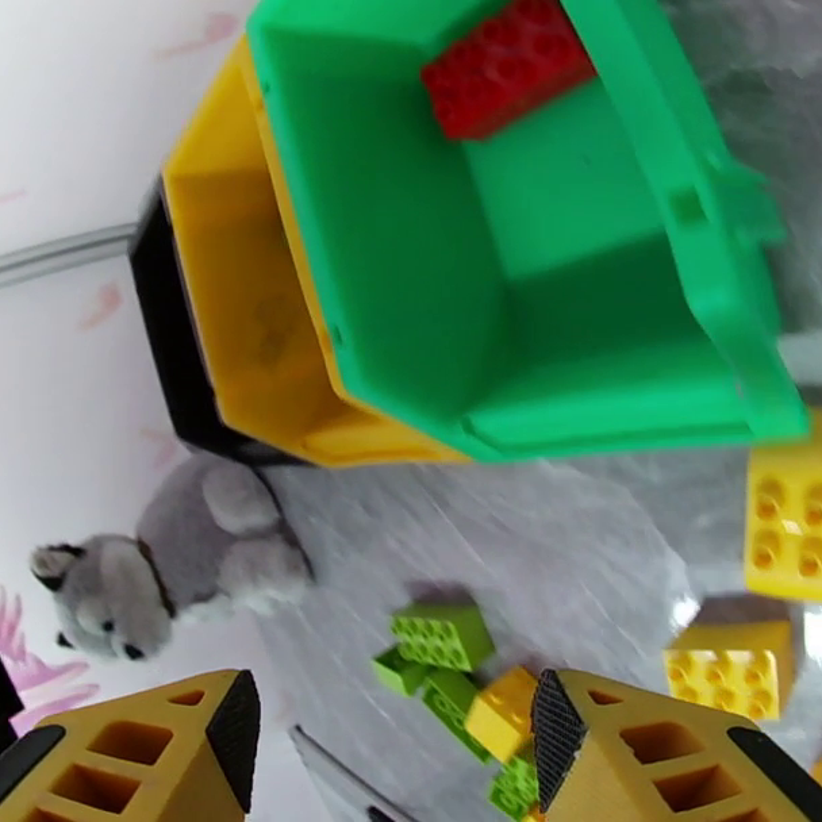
<question>If you crop this photo a little at a time from the top edge, which of the small red lego seen at (523, 56) or the grey-white plush husky gets cut off first?</question>
<answer>The small red lego</answer>
<question>Which edge of the image, left or right, should be trimmed inward to remove the small red lego seen at (523, 56) while keeping the grey-white plush husky?</question>
<answer>Right</answer>
<question>Flicking between left and right images of a stereo camera here, which would appear to jump more: the grey-white plush husky or the small red lego seen at (523, 56)?</question>
<answer>The small red lego</answer>
<question>In the camera's view, which way would the grey-white plush husky need to slide to line up with the yellow brick seen at (794, 480): right or left?</question>
<answer>Right</answer>
<question>For a viewer looking at a mirror reflection of this photo, which item sits on the right-hand side, the small red lego seen at (523, 56) or the yellow brick seen at (794, 480)?</question>
<answer>The small red lego</answer>
